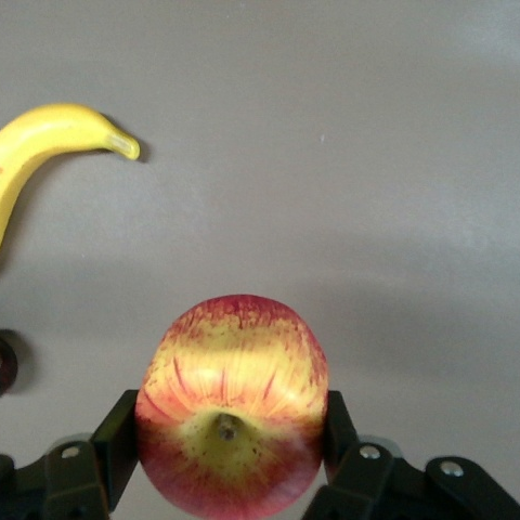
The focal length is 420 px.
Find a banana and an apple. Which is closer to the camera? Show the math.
Banana: pixel (55, 129), depth ≈ 32.5 cm
Apple: pixel (231, 408), depth ≈ 12.5 cm
Depths: 12.5 < 32.5
Closer: apple
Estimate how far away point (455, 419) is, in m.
0.380
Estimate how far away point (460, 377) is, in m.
0.377
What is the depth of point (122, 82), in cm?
35.3
